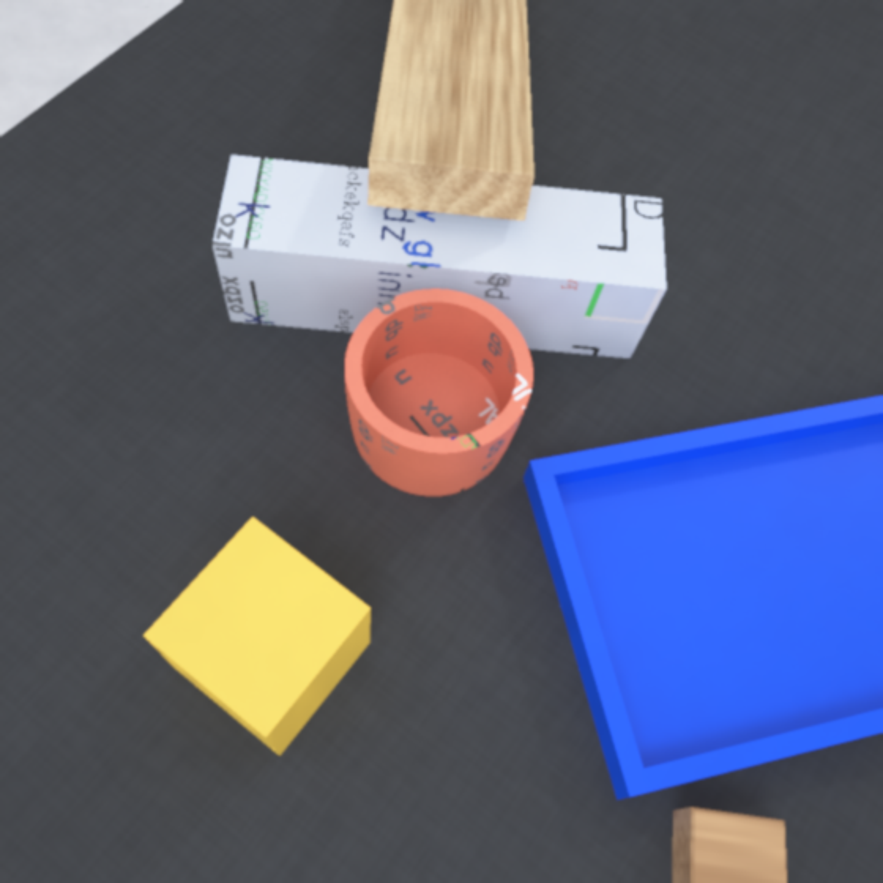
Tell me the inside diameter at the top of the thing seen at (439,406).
4.1 cm
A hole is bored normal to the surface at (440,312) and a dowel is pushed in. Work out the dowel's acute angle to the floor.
1 deg
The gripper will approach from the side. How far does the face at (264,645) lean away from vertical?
90 deg
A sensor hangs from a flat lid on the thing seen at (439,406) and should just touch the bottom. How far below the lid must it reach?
2.6 cm
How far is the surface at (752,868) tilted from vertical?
90 deg
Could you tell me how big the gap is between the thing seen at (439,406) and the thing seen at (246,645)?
3.7 cm
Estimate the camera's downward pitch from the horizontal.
64 deg
